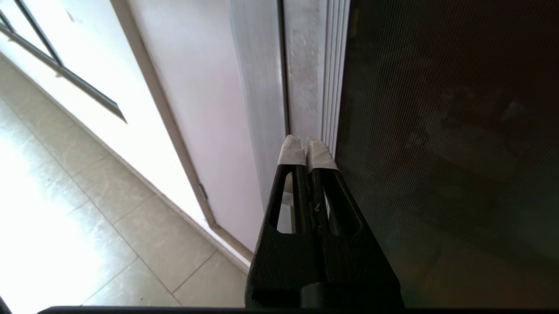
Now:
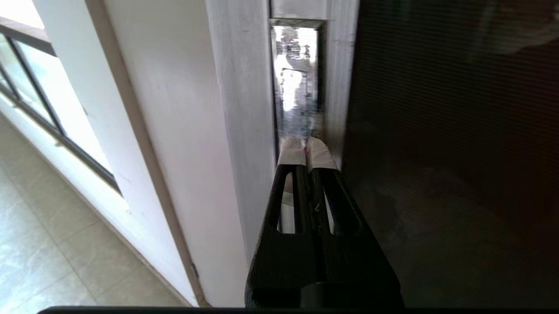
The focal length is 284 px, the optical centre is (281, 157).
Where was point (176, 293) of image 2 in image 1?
[188, 219]
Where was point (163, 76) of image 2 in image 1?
out of view
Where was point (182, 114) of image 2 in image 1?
out of view
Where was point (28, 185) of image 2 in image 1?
[37, 122]
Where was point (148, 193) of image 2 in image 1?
[147, 106]
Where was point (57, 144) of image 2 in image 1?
[57, 75]
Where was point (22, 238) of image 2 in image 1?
[38, 171]
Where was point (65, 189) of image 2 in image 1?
[73, 126]
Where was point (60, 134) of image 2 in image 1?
[58, 64]
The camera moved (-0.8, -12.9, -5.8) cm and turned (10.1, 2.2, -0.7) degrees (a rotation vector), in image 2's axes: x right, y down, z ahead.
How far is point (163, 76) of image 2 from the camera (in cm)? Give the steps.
Same point in image 1: out of view, so can't triangulate
Depth ≈ 56.8 cm
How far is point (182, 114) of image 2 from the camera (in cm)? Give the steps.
Same point in image 1: out of view, so can't triangulate
Depth ≈ 59.9 cm
